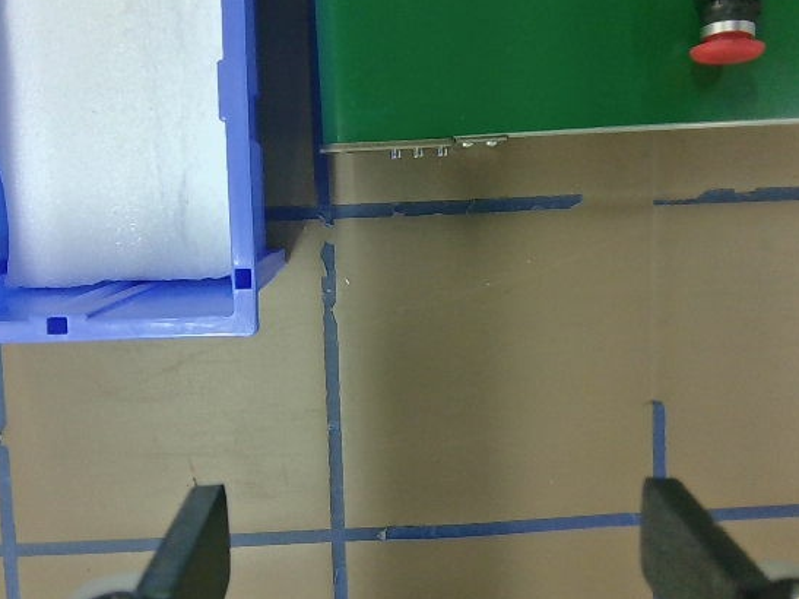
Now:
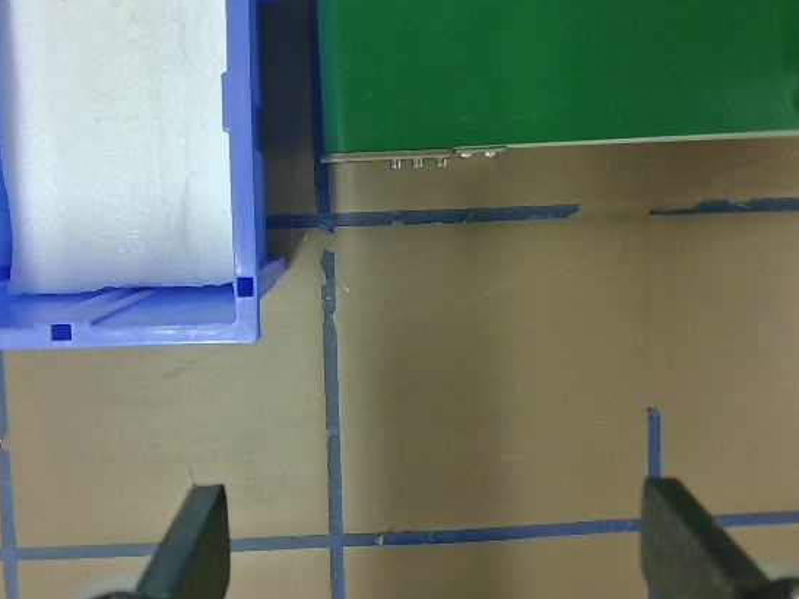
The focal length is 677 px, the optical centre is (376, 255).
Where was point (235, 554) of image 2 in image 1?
[236, 550]
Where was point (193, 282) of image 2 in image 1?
[192, 275]
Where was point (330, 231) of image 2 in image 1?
[330, 223]
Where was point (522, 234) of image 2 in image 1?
[524, 225]
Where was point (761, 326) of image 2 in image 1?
[768, 317]
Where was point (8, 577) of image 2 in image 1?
[8, 574]
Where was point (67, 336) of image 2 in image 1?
[63, 330]
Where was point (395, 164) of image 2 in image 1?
[394, 154]
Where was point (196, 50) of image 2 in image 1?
[193, 40]
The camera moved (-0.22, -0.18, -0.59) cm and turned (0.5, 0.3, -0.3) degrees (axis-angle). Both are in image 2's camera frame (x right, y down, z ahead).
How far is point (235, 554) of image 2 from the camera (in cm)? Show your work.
In image 1: (236, 550)
Lens distortion: small
Corrected for the turn = (236, 550) rotated by (-0.5, -0.3, 0.3) degrees = (230, 557)
Disparity in x = 230 - 235 = -5 px, too small to triangulate
Estimated depth: about 50.0 cm
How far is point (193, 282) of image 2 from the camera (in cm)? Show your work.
In image 1: (192, 275)
Lens distortion: small
Corrected for the turn = (192, 275) rotated by (-0.5, -0.3, 0.3) degrees = (188, 280)
Disparity in x = 188 - 193 = -5 px, too small to triangulate
Estimated depth: about 45.4 cm
